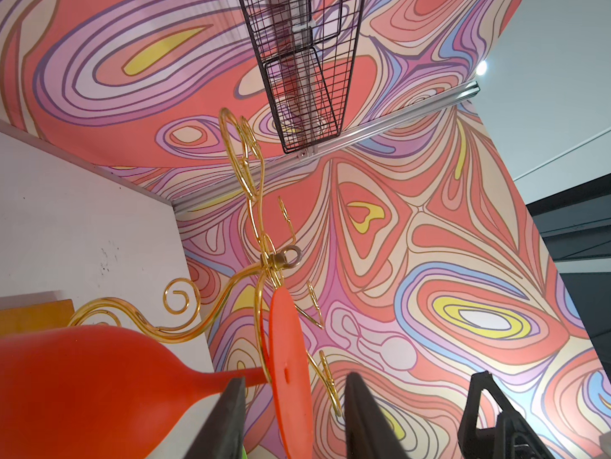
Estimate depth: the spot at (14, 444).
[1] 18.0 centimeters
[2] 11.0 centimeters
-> 2
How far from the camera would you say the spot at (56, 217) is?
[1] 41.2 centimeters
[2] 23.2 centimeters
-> 1
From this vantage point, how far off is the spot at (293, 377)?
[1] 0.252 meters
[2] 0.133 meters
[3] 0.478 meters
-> 2
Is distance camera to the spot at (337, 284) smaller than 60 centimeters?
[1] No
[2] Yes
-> 1
